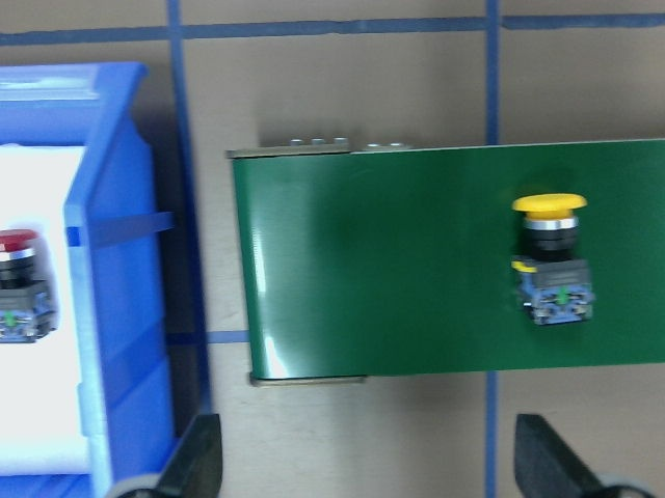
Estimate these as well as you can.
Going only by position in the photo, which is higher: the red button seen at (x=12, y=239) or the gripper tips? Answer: the red button seen at (x=12, y=239)
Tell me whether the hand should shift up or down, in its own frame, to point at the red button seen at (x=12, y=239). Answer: up
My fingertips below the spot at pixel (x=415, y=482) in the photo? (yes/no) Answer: no
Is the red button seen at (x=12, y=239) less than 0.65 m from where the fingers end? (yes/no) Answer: yes
